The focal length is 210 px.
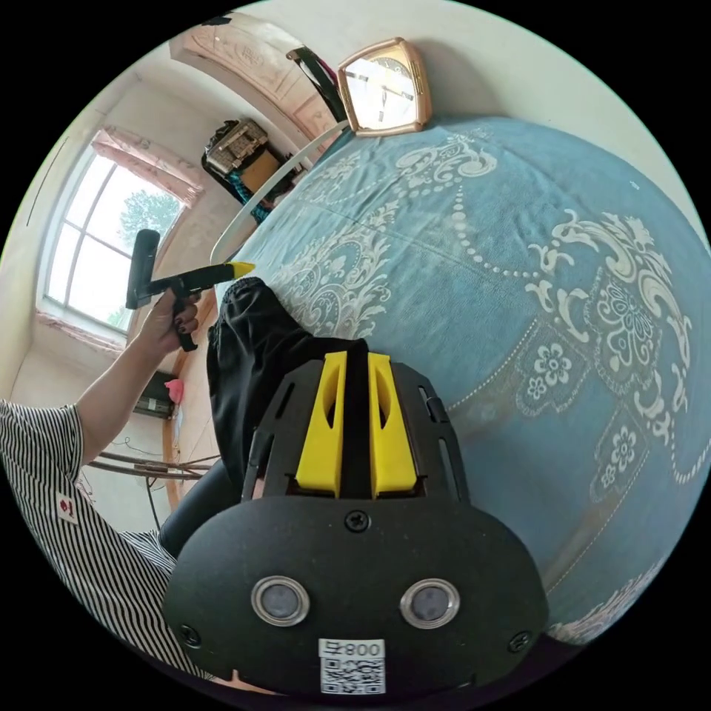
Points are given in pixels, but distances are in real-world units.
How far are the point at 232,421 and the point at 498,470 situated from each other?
0.444 meters

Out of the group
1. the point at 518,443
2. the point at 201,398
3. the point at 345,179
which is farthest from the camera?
the point at 201,398

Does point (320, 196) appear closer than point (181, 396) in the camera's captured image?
Yes

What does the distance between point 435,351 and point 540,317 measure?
131 millimetres

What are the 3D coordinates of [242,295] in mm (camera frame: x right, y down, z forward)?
(-262, -148, 413)

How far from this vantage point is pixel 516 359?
7.13 inches

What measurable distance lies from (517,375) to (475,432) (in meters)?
0.073

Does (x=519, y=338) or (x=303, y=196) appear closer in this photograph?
(x=519, y=338)

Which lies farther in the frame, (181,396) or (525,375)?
(181,396)

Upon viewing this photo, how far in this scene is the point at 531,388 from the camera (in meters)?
0.165

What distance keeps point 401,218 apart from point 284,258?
1.101 ft

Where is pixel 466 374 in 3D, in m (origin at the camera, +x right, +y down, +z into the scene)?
(0.115, 0.014, 0.207)

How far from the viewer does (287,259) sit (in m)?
0.495

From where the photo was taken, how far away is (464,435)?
0.190m

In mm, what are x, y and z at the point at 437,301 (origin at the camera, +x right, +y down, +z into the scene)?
(99, -76, 249)

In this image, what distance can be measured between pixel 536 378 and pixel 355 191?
1.870 feet

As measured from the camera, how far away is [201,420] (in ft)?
6.734

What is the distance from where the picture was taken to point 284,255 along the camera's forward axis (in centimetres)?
51.8

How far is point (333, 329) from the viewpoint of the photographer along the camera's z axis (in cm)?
33.0

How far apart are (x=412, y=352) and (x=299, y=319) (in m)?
0.235

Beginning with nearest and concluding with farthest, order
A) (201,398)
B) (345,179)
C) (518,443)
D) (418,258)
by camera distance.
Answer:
(518,443) → (418,258) → (345,179) → (201,398)

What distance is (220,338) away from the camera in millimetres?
436

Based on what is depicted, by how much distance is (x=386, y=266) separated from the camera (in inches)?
12.21
